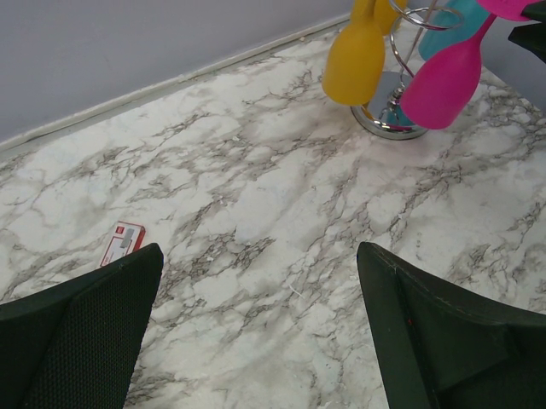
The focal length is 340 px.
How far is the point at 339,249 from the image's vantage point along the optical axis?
0.461m

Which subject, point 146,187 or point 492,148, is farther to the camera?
point 492,148

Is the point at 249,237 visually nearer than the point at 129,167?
Yes

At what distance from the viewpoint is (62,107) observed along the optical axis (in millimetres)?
538

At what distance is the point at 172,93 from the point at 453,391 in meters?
0.606

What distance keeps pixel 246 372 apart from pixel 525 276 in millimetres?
396

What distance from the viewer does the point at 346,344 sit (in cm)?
40.4

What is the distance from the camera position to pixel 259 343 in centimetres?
40.0

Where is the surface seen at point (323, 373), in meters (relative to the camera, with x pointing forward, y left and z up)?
(0.388, -0.056, -0.192)

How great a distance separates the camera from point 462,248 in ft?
1.544

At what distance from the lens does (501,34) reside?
2.115 ft

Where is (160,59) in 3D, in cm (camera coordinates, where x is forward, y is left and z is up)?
(56.8, 19.7, 25.7)

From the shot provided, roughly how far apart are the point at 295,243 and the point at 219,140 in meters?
0.212

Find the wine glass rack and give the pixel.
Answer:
[386,125]

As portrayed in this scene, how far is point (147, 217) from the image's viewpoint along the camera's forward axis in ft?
1.539

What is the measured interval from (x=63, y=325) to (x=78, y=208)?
0.455 meters

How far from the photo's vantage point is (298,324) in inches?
16.24

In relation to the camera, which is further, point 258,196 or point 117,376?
point 258,196
